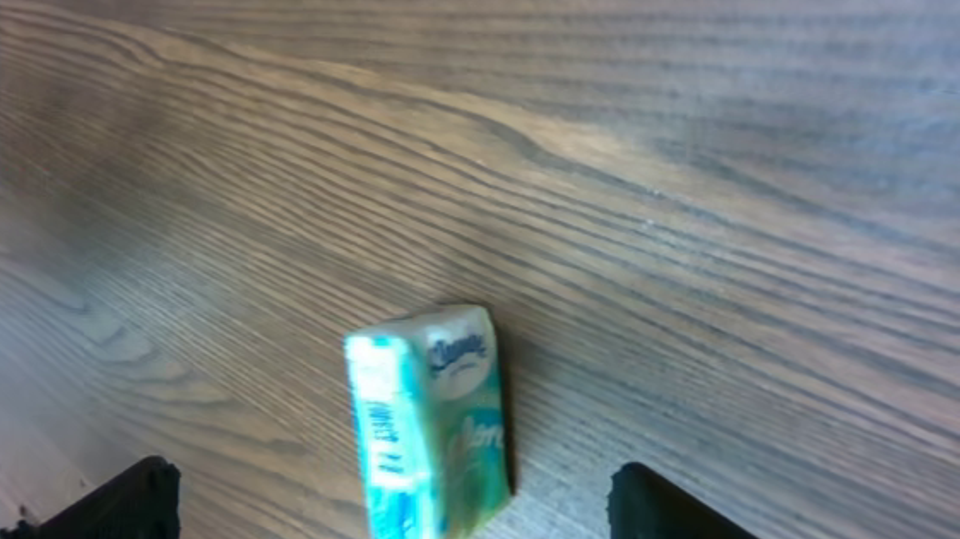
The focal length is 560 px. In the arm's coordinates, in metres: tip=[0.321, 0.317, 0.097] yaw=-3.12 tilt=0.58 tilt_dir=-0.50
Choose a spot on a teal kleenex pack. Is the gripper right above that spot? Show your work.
Teal kleenex pack: pixel (421, 356)
Spot straight below the gripper: (564, 350)
Error right in the picture ≈ -0.031 m
Error up in the picture ≈ 0.004 m
Picture right, in the arm's axes = (cos(yaw), sin(yaw)) = (cos(-3.12), sin(-3.12)) = (-1.000, -0.022)
Picture up, in the arm's axes = (-sin(yaw), cos(yaw)) = (0.022, -1.000)
Move = error right × picture right + error up × picture up = -0.031 × (-1.000, -0.022) + 0.004 × (0.022, -1.000) = (0.031, -0.003) m
Goal = tip + move = (0.321, 0.317) + (0.031, -0.003) = (0.352, 0.314) m
Length of the move = √(0.031² + (-0.003)²) = 0.031 m
Lined up (within 0.02 m)? 0.031 ≥ 0.02, so no
